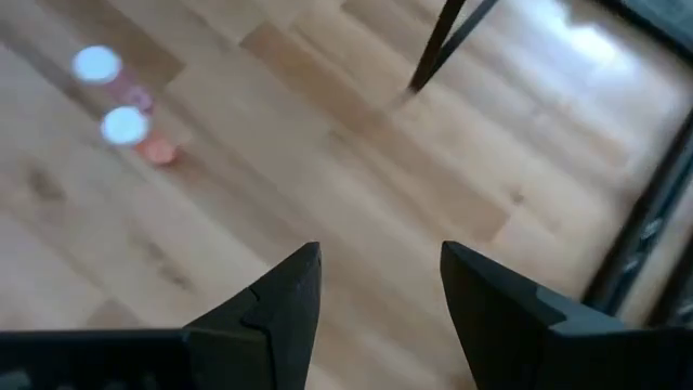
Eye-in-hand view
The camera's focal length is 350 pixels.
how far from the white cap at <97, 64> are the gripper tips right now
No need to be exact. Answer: about 26 centimeters
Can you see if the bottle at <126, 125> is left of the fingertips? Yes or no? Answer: yes
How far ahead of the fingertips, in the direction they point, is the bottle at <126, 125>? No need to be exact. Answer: about 14 centimeters
